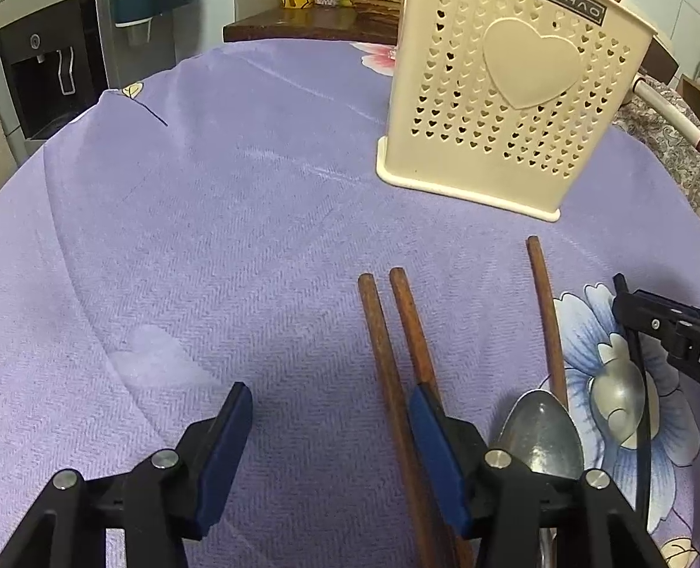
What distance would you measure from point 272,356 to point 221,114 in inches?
8.53

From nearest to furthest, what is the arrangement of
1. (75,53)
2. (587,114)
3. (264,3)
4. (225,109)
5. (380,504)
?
(380,504) < (587,114) < (225,109) < (75,53) < (264,3)

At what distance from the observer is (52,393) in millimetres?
107

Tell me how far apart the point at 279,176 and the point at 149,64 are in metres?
0.678

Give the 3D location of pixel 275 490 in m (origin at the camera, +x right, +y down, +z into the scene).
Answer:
(-0.024, 0.069, 0.103)

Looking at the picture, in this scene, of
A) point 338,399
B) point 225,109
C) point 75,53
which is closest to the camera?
point 338,399

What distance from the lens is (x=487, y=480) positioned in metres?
0.067

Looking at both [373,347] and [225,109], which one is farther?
[225,109]

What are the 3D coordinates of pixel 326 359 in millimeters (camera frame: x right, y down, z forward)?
(-9, 29, 137)

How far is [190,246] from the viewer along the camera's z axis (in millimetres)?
165

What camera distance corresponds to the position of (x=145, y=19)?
41.8 cm

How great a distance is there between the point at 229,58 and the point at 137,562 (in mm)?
439

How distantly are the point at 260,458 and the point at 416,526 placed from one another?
0.193 feet

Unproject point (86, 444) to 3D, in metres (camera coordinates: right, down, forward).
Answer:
(-0.099, 0.061, 0.099)

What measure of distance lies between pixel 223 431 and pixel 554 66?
0.700 ft

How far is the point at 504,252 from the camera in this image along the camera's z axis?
18.9 centimetres

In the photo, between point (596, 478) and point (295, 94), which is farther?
point (295, 94)

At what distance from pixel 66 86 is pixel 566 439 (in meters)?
0.854

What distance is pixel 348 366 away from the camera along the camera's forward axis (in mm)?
136

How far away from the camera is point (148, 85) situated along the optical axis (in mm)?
291

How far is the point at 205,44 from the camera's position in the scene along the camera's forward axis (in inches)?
25.07

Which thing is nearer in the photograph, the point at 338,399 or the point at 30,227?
the point at 338,399

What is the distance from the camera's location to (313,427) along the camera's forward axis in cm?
12.0
